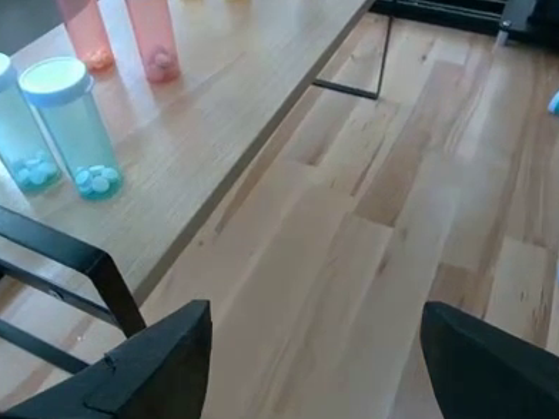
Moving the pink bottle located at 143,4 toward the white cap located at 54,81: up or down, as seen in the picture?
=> Down.
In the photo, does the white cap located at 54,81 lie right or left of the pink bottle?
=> Left.
